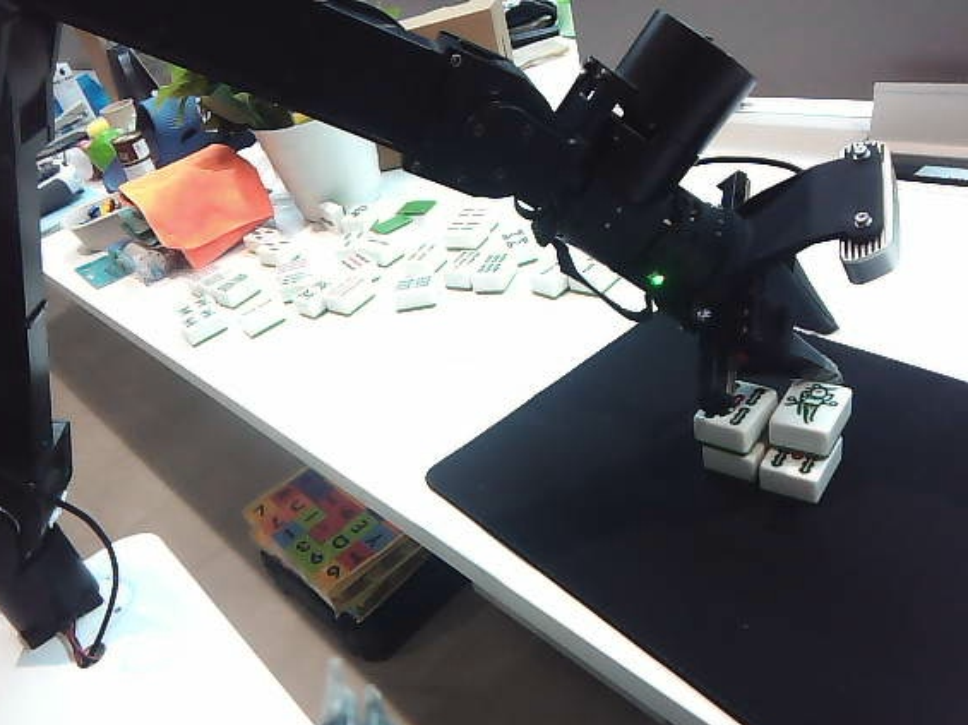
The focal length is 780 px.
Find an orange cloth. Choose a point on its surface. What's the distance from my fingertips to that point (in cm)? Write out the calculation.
Where the fingertips would meet: at (357, 712), depth ≈ 9.6 cm
Orange cloth: at (206, 197), depth ≈ 101.4 cm
Ahead = object depth - fingertip depth = 101.4 - 9.6 = 91.8 cm
Right of the fingertips ≈ -28.1 cm
Down from the fingertips ≈ -31.1 cm
Straight-line distance = sqrt(ahead^2 + right^2 + down^2) = sqrt(91.8^2 + (-28.1)^2 + (-31.1)^2) = 100.9 cm
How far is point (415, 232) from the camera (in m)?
0.922
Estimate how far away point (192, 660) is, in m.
0.498
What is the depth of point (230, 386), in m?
0.761
